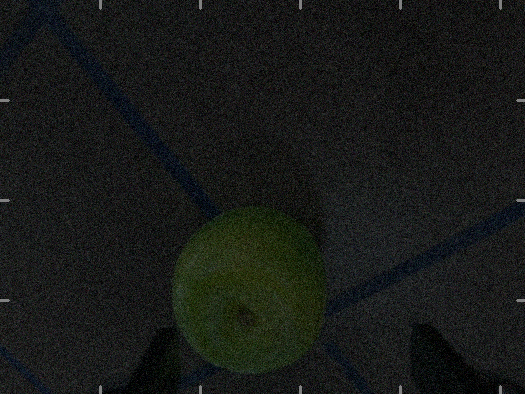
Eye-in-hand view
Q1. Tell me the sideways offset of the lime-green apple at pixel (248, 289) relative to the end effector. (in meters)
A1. 0.018 meters left

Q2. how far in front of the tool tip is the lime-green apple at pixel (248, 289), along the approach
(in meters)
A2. approximately 0.009 meters

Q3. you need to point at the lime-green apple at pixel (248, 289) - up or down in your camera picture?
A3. up

